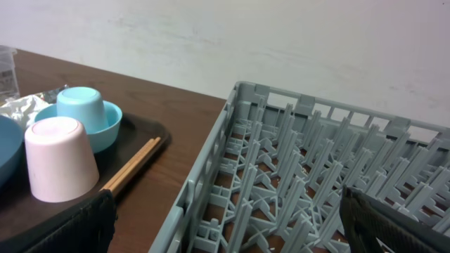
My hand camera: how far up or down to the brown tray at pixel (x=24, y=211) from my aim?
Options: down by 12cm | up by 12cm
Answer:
down by 12cm
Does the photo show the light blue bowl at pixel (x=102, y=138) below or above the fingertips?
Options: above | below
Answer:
above
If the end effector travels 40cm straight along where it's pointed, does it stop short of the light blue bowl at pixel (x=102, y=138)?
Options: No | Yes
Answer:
No
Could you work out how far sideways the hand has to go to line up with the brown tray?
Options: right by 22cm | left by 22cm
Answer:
left by 22cm
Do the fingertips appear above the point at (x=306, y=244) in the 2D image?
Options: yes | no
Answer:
yes
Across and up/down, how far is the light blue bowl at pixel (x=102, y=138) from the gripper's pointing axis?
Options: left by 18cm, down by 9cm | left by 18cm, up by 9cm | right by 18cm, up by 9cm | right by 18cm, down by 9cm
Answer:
left by 18cm, down by 9cm
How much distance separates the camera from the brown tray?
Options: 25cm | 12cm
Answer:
25cm
